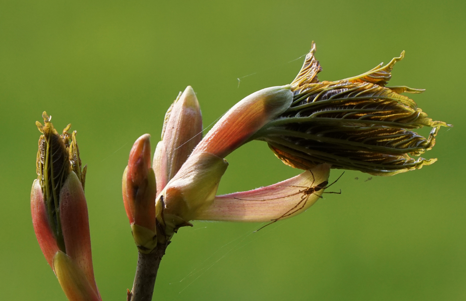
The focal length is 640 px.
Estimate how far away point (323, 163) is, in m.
0.176
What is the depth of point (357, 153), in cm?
17.2
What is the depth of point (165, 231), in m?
0.165
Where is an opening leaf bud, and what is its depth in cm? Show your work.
Location: (140, 194)
Opposite edges: (139, 137), (143, 252)
Apparent size = √((143 − 139)² + (252 − 137)²) = 115 px
Actual size ≈ 2.8 cm
Distance from the camera = focal length × actual size / apparent size = 640 × 2.8 / 115 = 15.6 cm
